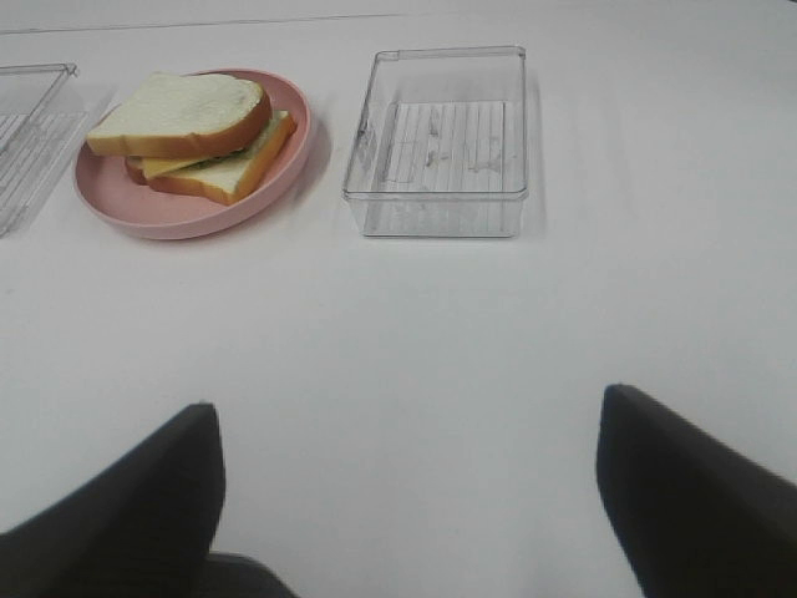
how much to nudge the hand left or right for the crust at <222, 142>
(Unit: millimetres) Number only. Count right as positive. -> -132
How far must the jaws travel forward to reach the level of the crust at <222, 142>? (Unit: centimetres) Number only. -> 40.5
